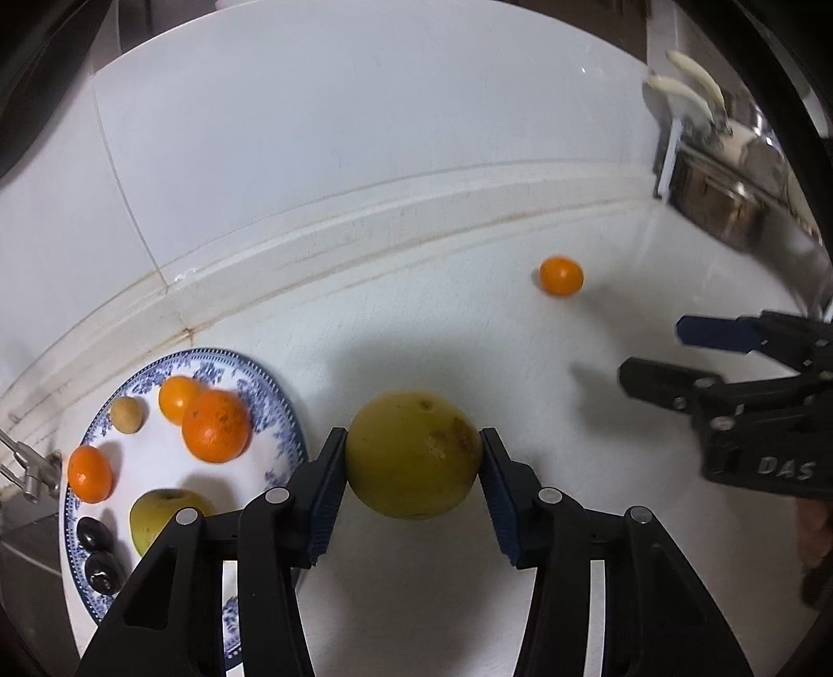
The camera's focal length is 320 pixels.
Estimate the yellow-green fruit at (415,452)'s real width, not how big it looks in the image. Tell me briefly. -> Side to side, the width of the yellow-green fruit at (415,452) is about 0.04 m.
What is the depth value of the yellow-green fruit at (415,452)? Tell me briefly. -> From the lens, the yellow-green fruit at (415,452) is about 0.09 m away.
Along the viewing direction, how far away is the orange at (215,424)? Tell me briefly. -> Seen from the camera, the orange at (215,424) lies at a depth of 0.13 m.
